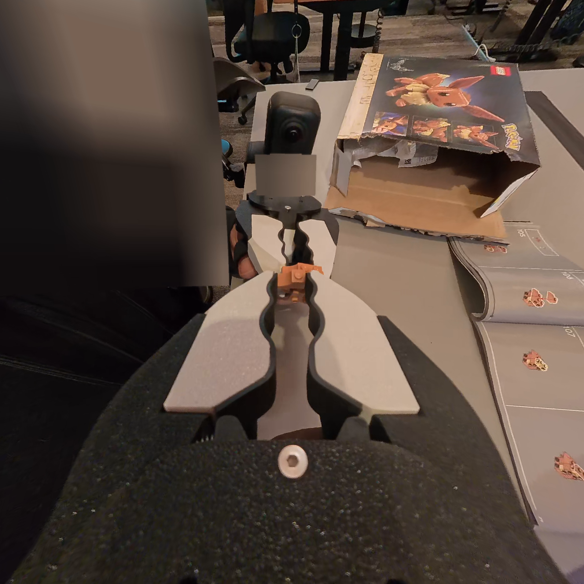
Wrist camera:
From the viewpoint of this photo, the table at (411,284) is 13 in away.
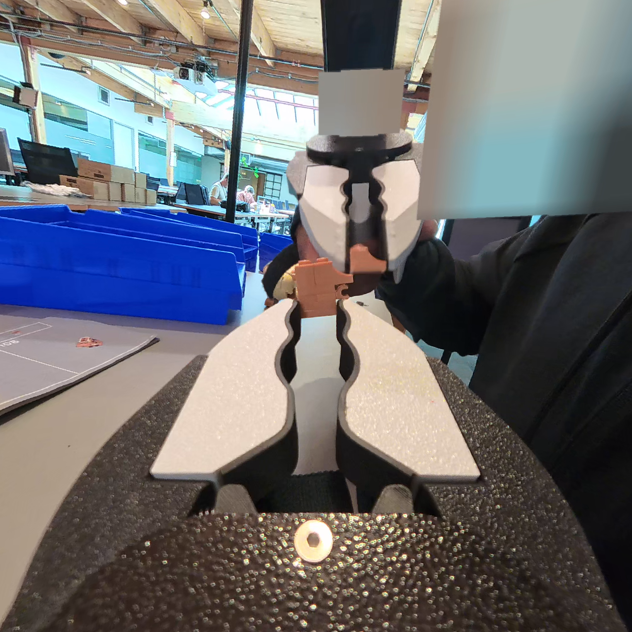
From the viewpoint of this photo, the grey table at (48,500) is 6 in away.
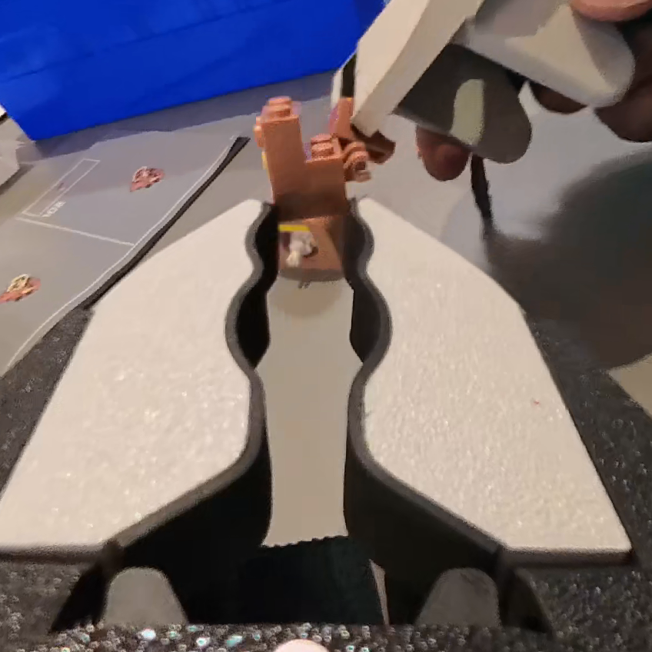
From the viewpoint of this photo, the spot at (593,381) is 3 in away.
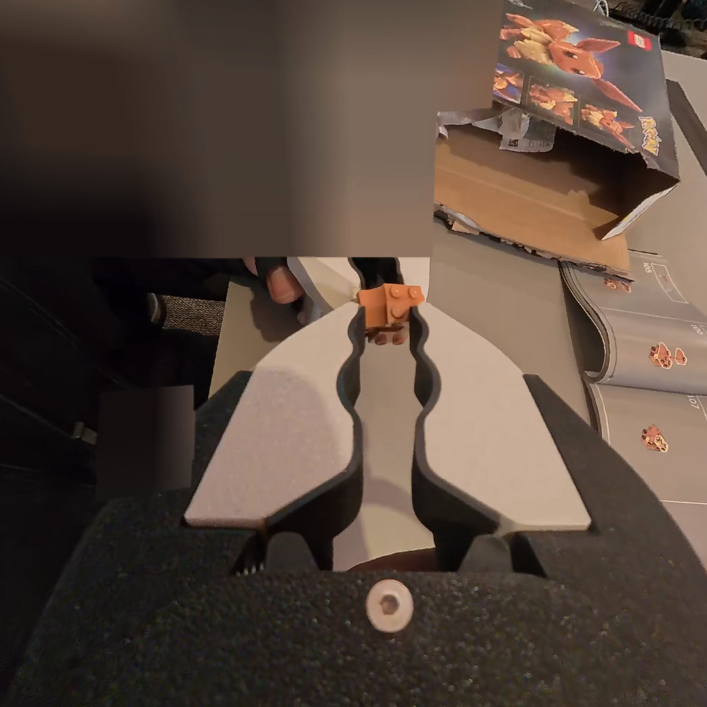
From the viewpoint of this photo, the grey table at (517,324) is 13 in away.
